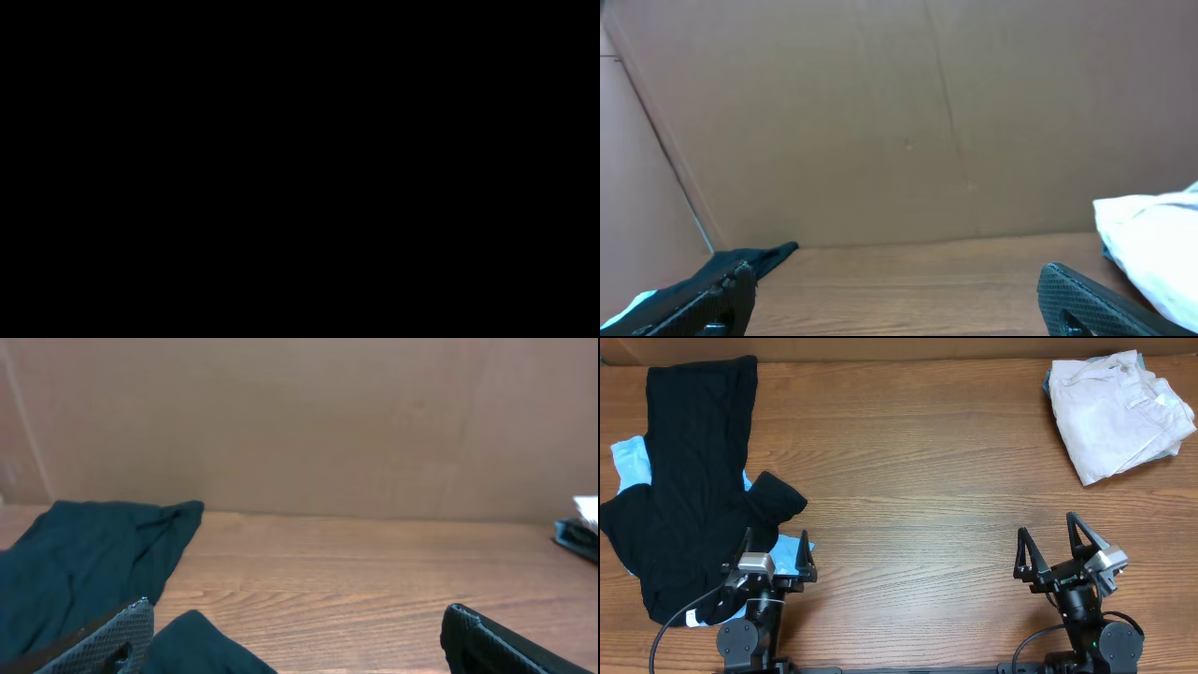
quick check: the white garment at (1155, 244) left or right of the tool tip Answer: right
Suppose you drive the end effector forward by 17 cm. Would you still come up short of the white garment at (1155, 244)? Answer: yes
